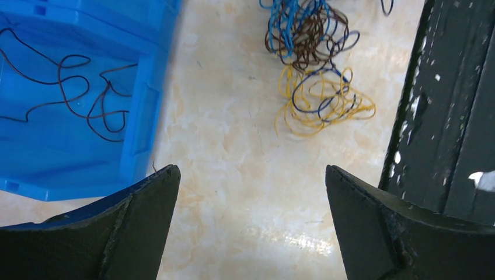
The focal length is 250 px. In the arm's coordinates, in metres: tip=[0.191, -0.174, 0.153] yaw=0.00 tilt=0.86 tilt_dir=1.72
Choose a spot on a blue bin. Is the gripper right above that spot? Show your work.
Blue bin: pixel (62, 164)
Going straight down, the gripper lands at: (273, 154)
Gap right in the image ≈ -0.214 m
Gap up in the image ≈ -0.008 m
Image right, in the arm's axes = (cos(yaw), sin(yaw)) = (cos(0.00), sin(0.00)) = (1.000, 0.000)
Image up, in the arm's axes = (-sin(yaw), cos(yaw)) = (0.000, 1.000)
Move = gap right × image right + gap up × image up = -0.214 × (1.000, 0.000) + (-0.008) × (0.000, 1.000) = (-0.214, -0.008) m
Target = tip + move = (0.191, -0.174) + (-0.214, -0.008) = (-0.023, -0.182) m
Distance to move = √((-0.214)² + (-0.008)²) = 0.214 m
Lined up (within 0.02 m)? 0.214 ≥ 0.02, so no
